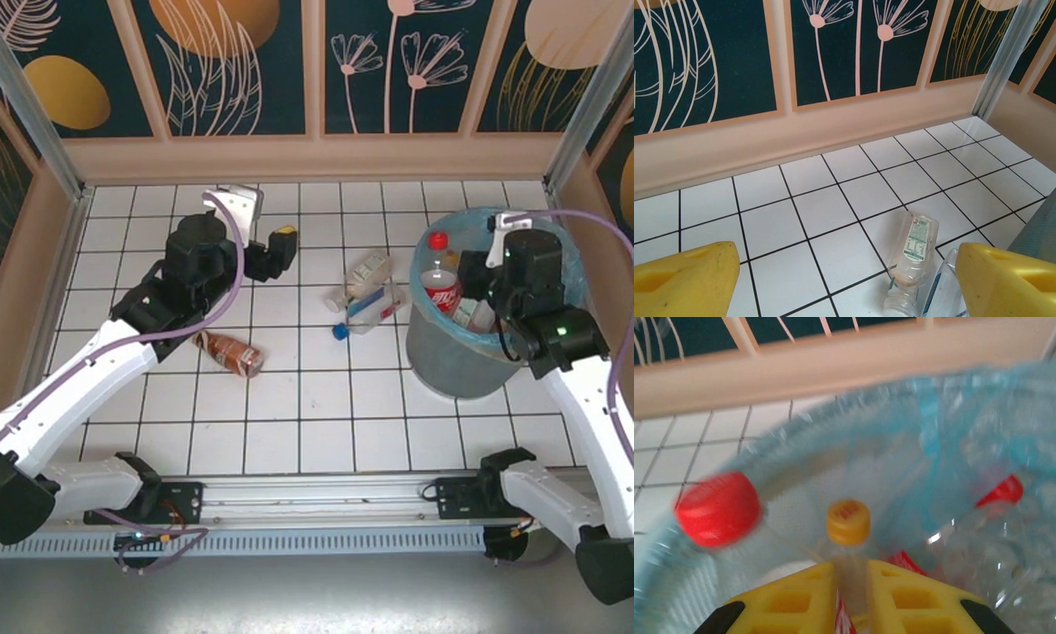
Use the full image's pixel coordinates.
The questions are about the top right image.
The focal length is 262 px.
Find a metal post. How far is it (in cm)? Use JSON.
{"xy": [1003, 60], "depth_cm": 70.1}
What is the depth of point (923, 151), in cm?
64.3
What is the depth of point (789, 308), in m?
0.371
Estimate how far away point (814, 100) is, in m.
0.561
